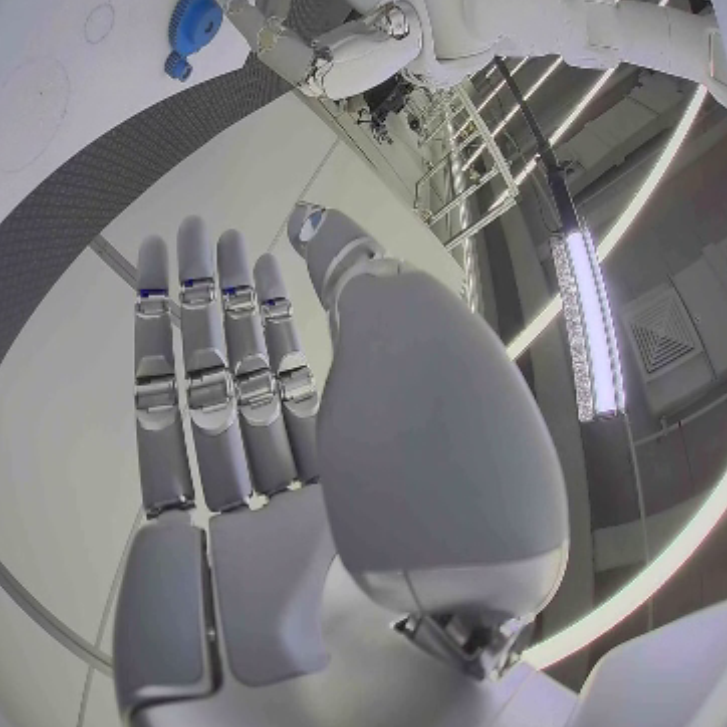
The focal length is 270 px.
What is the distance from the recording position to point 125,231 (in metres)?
0.593

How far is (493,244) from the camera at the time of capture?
2605 mm

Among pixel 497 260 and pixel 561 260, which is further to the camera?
pixel 497 260

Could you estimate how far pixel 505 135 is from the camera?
2425 millimetres

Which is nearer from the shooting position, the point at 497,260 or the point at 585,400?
the point at 585,400

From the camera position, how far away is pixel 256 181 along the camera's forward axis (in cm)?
89.0

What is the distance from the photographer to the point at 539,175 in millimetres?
2130

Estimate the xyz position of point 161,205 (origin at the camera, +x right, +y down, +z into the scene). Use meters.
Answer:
(-0.695, -0.416, 0.699)

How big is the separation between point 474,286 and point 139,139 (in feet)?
9.247

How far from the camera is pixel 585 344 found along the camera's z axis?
0.498 metres

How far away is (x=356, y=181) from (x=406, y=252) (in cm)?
34.6

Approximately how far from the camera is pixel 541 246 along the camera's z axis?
215.5cm

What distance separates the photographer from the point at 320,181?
101.3 centimetres

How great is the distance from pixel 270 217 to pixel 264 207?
4.1 centimetres

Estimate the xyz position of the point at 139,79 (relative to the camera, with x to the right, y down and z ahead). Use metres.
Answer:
(-0.183, -0.179, 0.120)

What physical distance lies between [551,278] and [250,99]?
8.354 feet

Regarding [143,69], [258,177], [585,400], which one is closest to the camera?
[143,69]

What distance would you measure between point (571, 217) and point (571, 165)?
7.377 ft

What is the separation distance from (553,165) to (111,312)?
4.266 feet

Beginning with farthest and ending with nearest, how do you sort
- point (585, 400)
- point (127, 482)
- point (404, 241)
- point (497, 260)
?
point (497, 260), point (404, 241), point (127, 482), point (585, 400)

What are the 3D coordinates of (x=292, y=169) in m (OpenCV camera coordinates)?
(-0.286, -0.622, 0.948)

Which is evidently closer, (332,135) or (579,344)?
(579,344)

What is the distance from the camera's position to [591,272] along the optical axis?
49.5 cm
